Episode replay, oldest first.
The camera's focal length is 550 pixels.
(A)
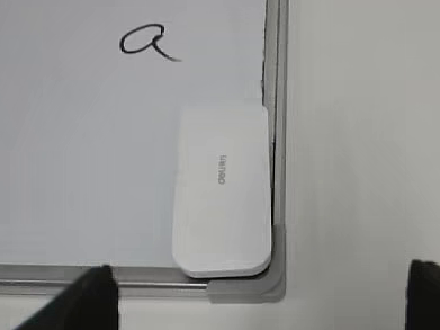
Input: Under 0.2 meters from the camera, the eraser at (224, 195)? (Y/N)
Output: N
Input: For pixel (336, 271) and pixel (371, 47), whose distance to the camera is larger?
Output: pixel (371, 47)
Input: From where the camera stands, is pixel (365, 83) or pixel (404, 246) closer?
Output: pixel (404, 246)
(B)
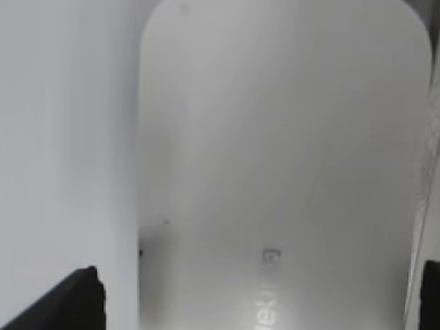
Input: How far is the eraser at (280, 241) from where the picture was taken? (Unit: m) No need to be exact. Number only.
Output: 0.12
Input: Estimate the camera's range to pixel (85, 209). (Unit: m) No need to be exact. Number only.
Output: 0.16
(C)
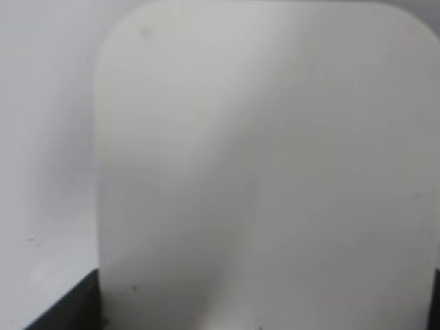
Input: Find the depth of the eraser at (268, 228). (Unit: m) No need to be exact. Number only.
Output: 0.10
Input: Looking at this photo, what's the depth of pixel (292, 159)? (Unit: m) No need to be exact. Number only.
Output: 0.09
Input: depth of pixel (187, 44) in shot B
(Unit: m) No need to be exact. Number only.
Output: 0.12
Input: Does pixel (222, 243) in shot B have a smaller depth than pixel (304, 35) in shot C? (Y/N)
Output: N
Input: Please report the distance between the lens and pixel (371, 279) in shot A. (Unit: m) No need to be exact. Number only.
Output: 0.35
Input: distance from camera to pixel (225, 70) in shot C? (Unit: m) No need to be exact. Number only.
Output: 0.09
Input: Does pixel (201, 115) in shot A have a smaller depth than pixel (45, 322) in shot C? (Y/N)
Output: N
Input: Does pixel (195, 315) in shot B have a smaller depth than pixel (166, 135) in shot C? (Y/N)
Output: N
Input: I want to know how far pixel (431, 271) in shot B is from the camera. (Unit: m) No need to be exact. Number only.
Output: 0.11
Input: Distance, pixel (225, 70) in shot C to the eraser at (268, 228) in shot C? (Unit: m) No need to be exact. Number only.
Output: 0.03
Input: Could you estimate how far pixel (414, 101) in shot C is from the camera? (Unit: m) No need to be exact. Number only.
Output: 0.09
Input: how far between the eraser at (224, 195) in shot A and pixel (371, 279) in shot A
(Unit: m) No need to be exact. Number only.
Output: 0.11
